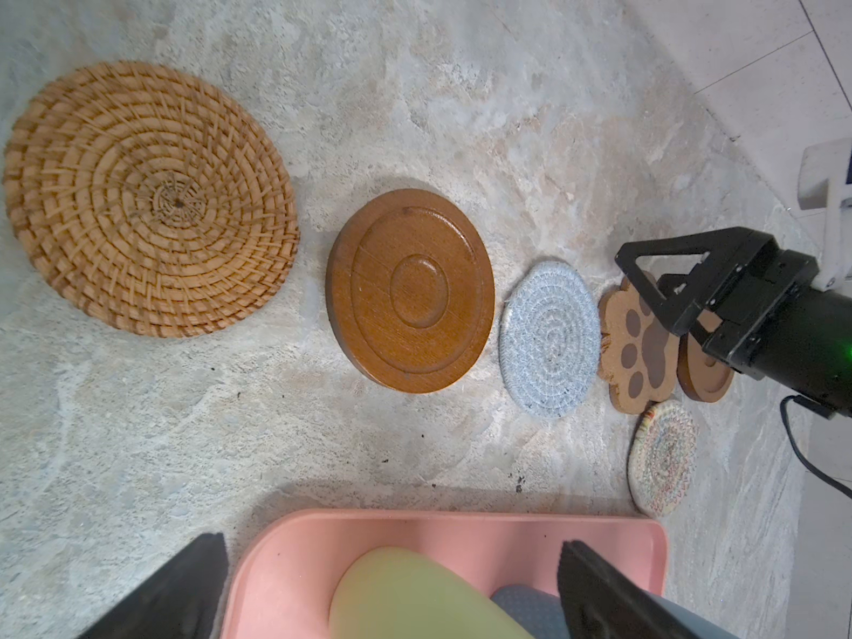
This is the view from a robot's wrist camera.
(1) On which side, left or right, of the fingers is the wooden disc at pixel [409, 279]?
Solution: right
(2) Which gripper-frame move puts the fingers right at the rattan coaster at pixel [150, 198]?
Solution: It needs 102 millimetres left, 70 millimetres up and 103 millimetres forward.
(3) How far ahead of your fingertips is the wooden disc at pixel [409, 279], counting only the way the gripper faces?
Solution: I'd say 143 millimetres.
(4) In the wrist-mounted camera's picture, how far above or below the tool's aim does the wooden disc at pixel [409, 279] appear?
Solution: Moving 23 millimetres up aligns it.
